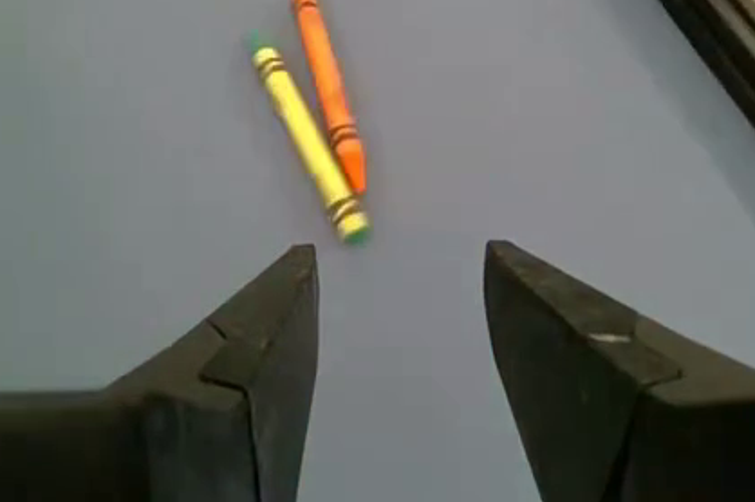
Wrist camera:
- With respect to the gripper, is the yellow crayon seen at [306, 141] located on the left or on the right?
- Pretty sure it's left.
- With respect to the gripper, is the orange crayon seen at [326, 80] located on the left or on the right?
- Pretty sure it's left.
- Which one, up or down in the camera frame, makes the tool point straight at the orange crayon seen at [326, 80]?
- Up from the camera's view.
